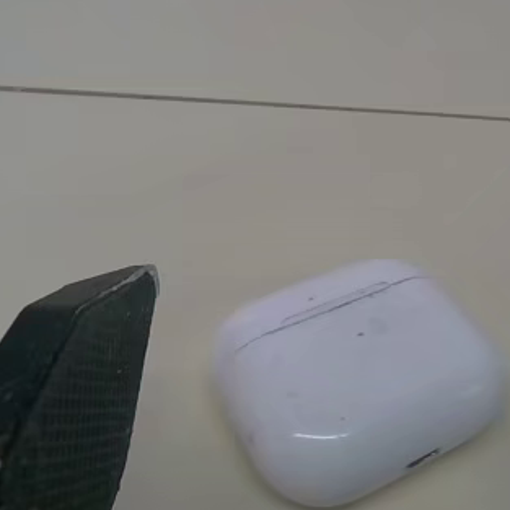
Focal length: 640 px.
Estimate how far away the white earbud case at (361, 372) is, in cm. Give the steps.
Real size ≈ 5.8 cm
Opposite edges: (236, 435), (467, 320)
Size in pixels = sqrt((467 - 236)^2 + (435 - 320)^2) = 258 px
Depth = focal length * real size / size in pixels = 640 * 5.8 / 258 = 14.4 cm
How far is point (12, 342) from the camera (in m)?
0.069
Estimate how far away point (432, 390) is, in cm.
13.3
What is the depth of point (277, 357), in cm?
13.6
